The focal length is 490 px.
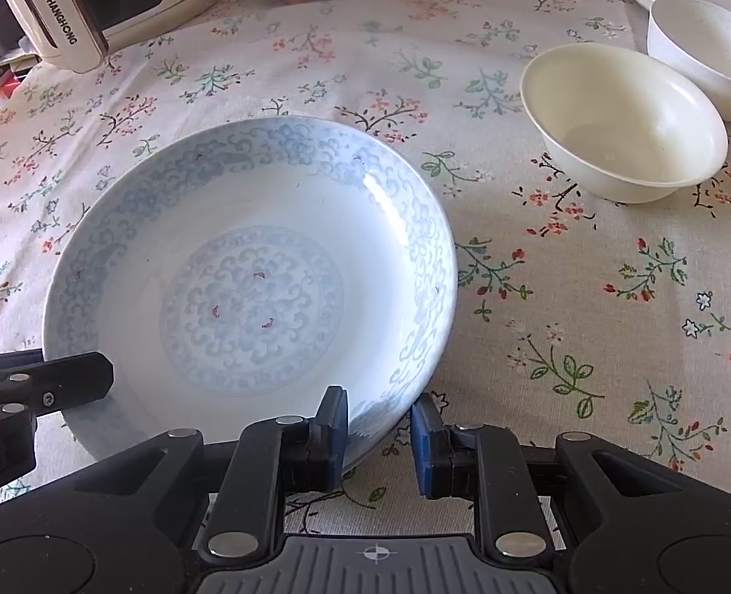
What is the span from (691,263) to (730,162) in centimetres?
9.3

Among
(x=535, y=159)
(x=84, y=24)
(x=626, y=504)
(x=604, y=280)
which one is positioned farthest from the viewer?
(x=84, y=24)

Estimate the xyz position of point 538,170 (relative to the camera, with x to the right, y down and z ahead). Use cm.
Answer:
(9.3, -6.8, 24.9)

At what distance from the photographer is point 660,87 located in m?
0.227

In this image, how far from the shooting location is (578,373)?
0.193m

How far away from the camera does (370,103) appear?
28.7 centimetres

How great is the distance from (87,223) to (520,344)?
7.55 inches

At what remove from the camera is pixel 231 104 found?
0.306m

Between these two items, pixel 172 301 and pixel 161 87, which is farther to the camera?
pixel 161 87

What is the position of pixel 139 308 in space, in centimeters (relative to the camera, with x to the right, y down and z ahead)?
(-9.3, 0.5, 18.9)

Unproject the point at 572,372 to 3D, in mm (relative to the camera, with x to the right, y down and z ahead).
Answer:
(87, 32, 194)

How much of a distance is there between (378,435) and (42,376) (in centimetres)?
11.2

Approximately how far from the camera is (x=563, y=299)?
210 mm

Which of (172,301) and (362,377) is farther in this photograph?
(172,301)

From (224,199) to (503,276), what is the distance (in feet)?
0.428

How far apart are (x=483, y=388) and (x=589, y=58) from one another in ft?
0.646

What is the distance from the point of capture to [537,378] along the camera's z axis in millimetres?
194

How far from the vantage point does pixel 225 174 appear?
20.7 cm

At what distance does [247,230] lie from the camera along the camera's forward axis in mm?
202

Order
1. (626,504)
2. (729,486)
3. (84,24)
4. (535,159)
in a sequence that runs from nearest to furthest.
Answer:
(626,504) → (729,486) → (535,159) → (84,24)

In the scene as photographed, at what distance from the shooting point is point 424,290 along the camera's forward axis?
164 millimetres

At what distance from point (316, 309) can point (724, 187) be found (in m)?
0.244
